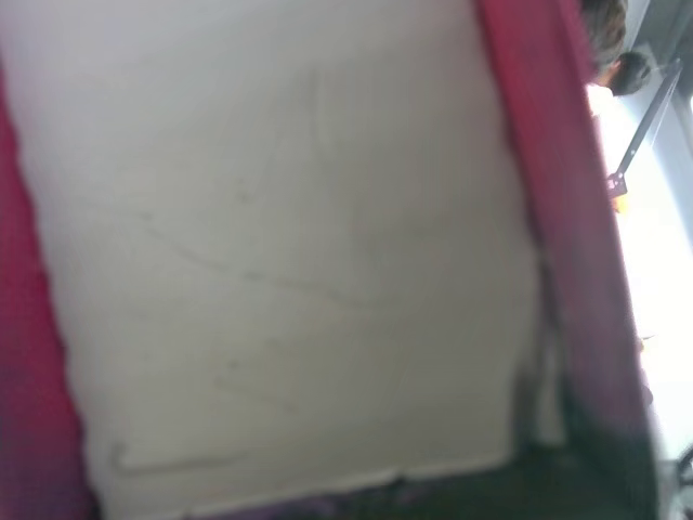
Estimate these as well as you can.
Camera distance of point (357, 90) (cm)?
Its depth is about 9.9 centimeters.

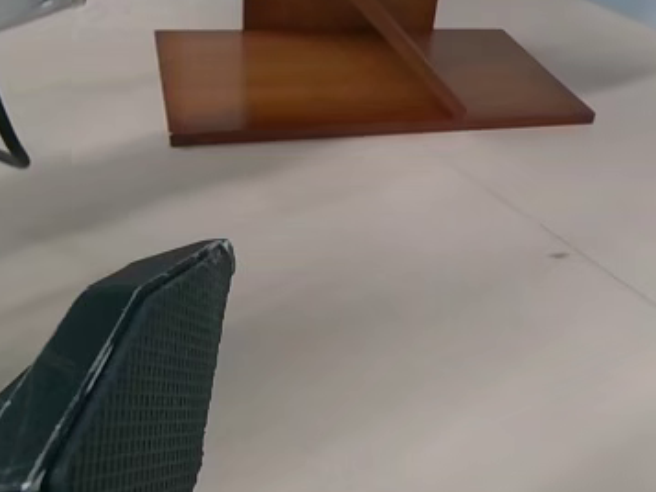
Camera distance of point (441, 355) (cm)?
Its depth is about 31.3 centimeters.

